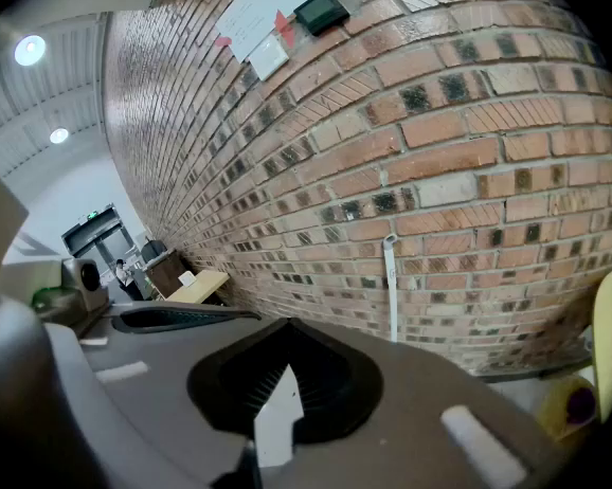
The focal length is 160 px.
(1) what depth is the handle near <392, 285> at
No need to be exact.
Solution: I'd estimate 41 centimetres.
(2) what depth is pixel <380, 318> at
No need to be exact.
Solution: I'd estimate 54 centimetres.
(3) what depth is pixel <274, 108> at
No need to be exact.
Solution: I'd estimate 31 centimetres.
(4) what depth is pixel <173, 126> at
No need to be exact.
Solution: I'd estimate 51 centimetres.
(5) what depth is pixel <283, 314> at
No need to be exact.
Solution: I'd estimate 97 centimetres.
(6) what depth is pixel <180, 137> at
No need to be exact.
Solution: I'd estimate 52 centimetres.
